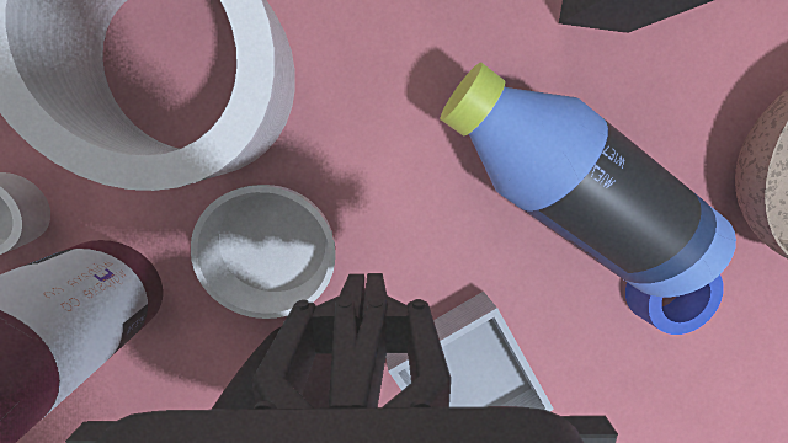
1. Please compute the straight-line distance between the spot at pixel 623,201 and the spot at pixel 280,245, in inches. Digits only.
6.6
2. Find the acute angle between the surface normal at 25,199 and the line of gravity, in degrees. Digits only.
87
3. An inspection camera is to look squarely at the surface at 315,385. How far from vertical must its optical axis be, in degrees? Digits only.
85
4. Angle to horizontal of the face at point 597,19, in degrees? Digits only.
90
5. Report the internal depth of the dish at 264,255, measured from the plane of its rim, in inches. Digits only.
0.7
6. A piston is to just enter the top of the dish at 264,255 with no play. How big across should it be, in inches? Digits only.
2.5
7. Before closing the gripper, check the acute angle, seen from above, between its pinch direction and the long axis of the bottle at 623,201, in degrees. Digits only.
33
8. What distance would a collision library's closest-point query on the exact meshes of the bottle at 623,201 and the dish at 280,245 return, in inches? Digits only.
2.9
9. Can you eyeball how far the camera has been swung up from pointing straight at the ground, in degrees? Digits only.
15
